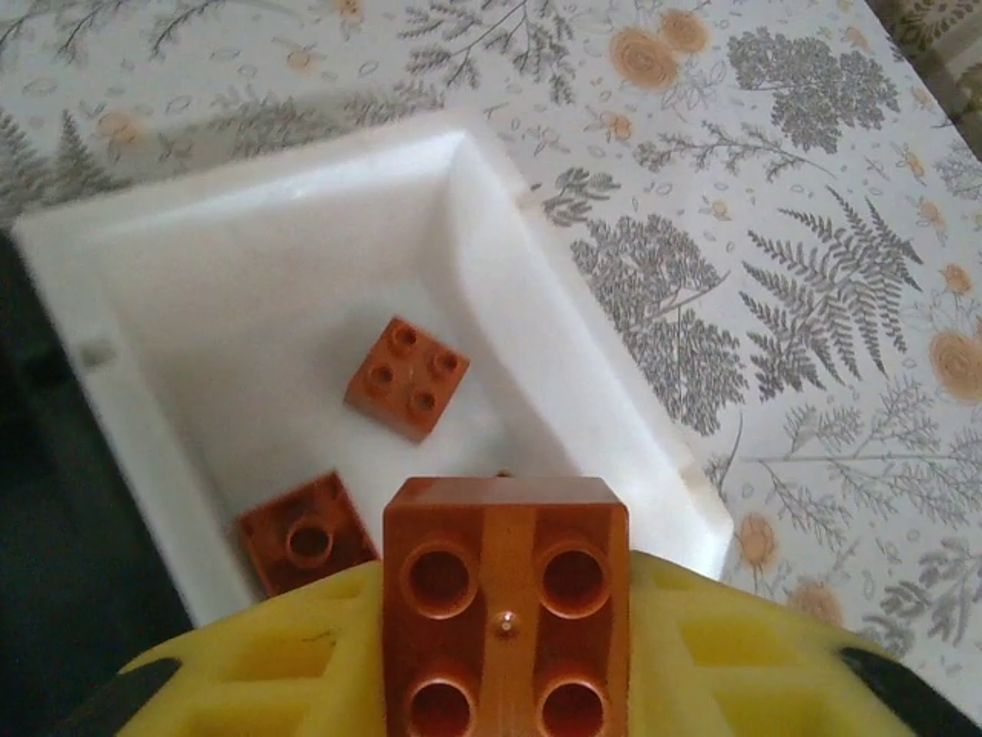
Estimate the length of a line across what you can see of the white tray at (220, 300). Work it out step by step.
Actual size: about 12.1 cm
Opposite edges: (117, 458), (614, 334)
Apparent size = sqrt((614 - 117)^2 + (458 - 334)^2) = 512 px
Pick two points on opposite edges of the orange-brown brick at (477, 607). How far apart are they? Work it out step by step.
Actual size: about 3.1 cm
Opposite edges: (384, 607), (628, 607)
Apparent size = 628 - 384 = 244 px
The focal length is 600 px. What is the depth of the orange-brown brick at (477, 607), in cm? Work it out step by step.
Distance from the camera = focal length * actual size / apparent size = 600 * 3.1 / 244 = 7.6 cm
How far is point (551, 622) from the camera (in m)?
0.075
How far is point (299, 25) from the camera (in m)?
0.261
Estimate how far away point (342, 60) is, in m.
0.261
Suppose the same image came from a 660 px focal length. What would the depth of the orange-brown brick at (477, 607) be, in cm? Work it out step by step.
Distance from the camera = focal length * actual size / apparent size = 660 * 3.1 / 244 = 8.4 cm
